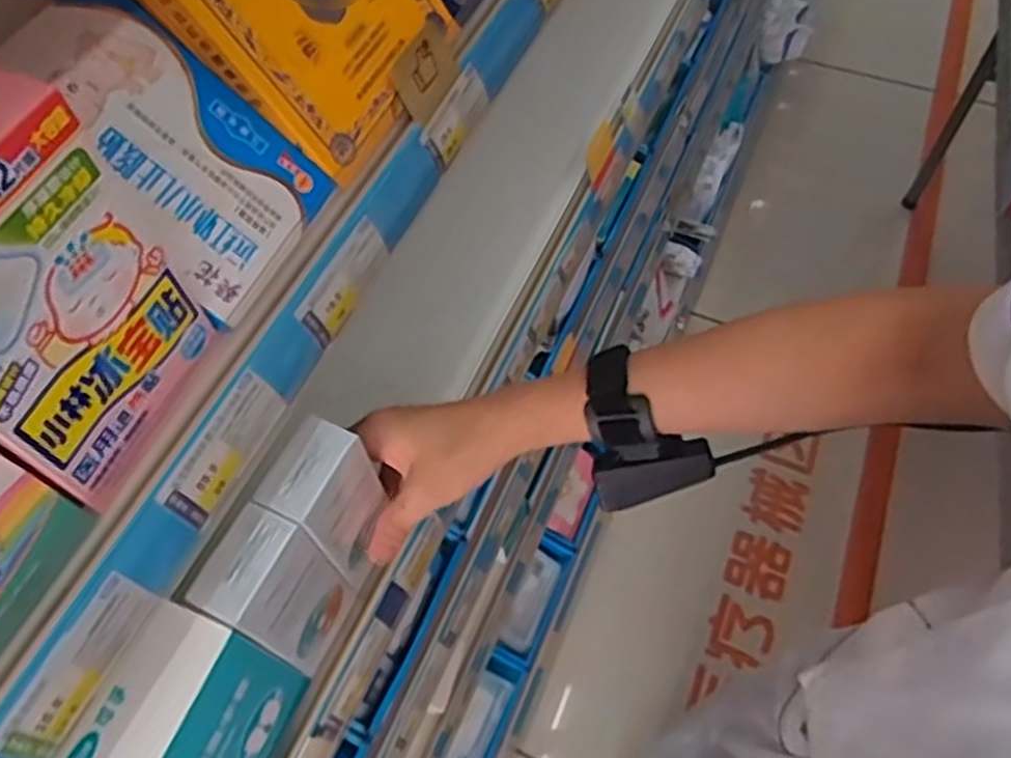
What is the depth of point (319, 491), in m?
0.430
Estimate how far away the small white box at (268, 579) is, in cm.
43.1
